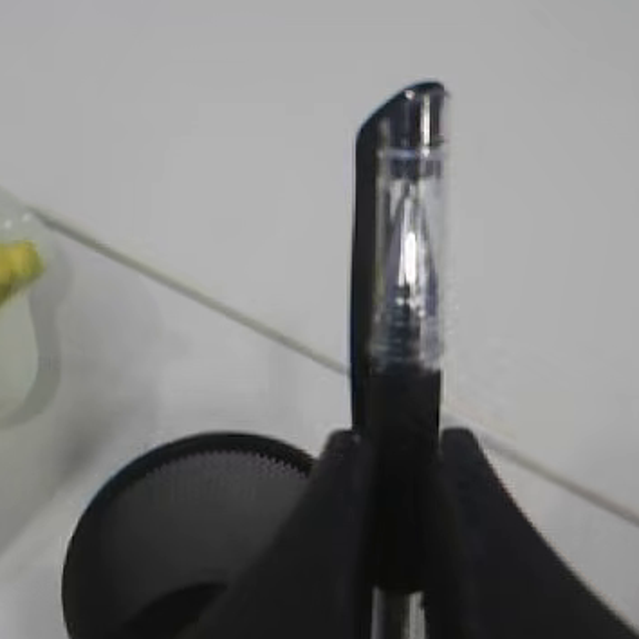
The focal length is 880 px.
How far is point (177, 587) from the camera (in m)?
0.31
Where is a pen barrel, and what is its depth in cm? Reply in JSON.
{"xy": [405, 260], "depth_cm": 10.9}
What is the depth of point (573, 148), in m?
0.59
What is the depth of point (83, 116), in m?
0.52
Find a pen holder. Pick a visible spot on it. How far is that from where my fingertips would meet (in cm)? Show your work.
Where the fingertips would meet: pixel (394, 456), depth ≈ 12.1 cm
Pen holder: pixel (183, 567), depth ≈ 30.2 cm
Ahead = object depth − fingertip depth = 30.2 − 12.1 = 18.1 cm
Right of the fingertips ≈ -7.3 cm
Down from the fingertips ≈ 7.6 cm
Distance = √(ahead² + right² + down²) = √(18.1² + (-7.3)² + 7.6²) = 20.9 cm
